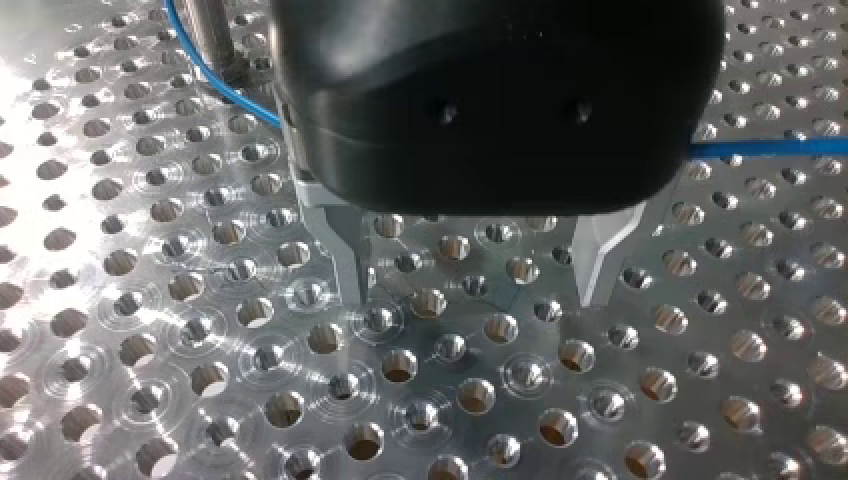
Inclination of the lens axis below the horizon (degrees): 52
